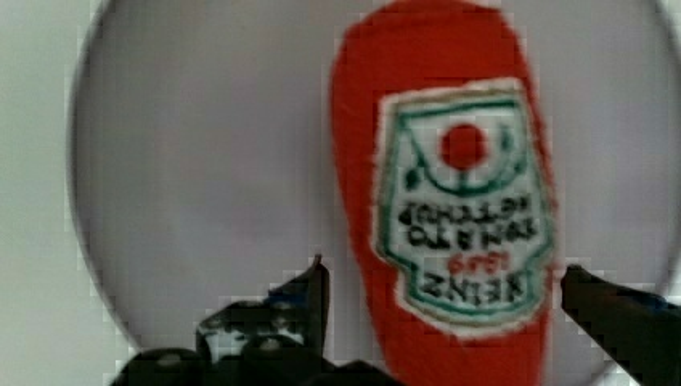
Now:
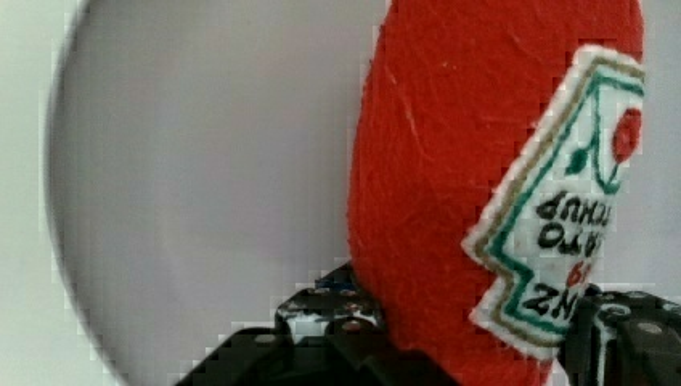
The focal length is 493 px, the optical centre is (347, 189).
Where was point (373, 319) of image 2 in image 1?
on the gripper
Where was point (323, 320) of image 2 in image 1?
moved
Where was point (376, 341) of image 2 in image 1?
on the gripper
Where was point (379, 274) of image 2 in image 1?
moved
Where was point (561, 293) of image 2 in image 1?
moved
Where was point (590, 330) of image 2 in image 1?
on the gripper
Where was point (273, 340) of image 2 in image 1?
on the gripper
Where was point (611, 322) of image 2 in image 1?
on the gripper
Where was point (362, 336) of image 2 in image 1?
on the gripper
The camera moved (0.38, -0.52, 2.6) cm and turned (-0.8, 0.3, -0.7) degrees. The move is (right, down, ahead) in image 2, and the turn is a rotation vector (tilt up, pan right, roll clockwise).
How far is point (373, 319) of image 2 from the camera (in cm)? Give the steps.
Same point in image 1: it moves with the camera, so can't triangulate
Depth by eye: about 11.6 cm
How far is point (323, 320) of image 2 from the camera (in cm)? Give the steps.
Same point in image 1: it moved, so can't triangulate
Depth by eye: about 11.5 cm
